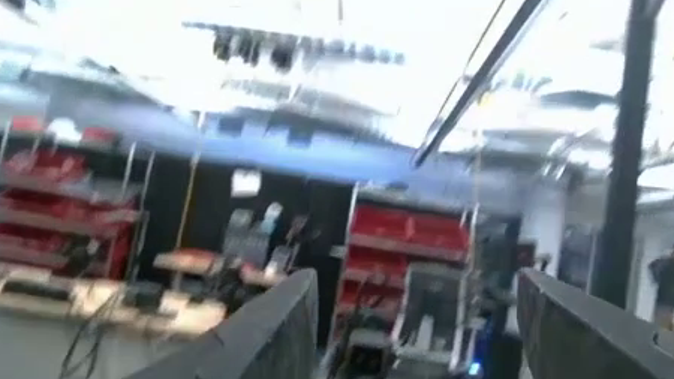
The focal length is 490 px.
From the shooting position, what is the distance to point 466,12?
10.036 feet

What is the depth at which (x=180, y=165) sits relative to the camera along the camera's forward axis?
496.2 cm

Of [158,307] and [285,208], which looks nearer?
[158,307]

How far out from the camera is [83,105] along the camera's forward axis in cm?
497.7

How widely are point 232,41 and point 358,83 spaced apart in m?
1.09

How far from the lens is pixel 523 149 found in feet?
15.36

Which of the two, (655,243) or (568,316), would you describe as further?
(655,243)

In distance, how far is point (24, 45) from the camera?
473.1cm

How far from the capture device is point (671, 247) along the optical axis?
4608 millimetres

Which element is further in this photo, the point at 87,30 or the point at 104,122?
the point at 104,122

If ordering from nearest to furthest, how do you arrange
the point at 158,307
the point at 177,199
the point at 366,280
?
the point at 158,307
the point at 366,280
the point at 177,199

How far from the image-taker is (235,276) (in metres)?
2.47

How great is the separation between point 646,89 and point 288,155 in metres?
4.43

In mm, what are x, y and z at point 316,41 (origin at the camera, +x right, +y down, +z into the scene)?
(-145, -1125, 3762)

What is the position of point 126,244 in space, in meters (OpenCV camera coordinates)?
(-1.943, 0.520, 4.648)

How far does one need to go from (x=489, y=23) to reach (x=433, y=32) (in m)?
0.52

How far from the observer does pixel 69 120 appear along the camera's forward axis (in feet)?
16.13

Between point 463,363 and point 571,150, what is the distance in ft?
7.85

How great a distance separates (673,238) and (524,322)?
18.544 ft

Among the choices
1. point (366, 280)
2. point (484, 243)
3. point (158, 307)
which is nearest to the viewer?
point (158, 307)

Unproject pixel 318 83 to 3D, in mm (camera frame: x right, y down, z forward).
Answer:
(-156, -941, 4382)

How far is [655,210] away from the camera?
4775 millimetres

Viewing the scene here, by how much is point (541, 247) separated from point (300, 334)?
4.62 meters
